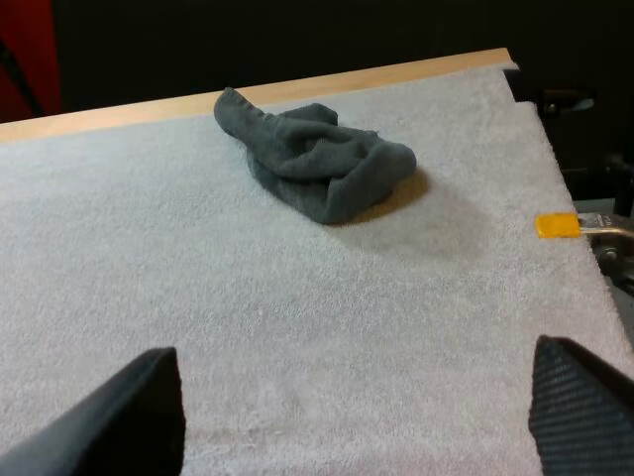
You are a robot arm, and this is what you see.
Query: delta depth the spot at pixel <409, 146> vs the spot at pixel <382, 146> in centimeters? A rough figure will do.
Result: Around 9 cm, I think.
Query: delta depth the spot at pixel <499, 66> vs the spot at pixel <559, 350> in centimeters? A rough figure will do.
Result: Around 62 cm, I think.
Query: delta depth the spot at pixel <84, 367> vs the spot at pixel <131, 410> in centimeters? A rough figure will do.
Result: Around 42 cm, I think.
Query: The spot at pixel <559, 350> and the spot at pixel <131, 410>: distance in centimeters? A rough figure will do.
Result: 7 cm
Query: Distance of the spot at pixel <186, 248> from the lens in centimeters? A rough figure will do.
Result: Looks like 59 cm.
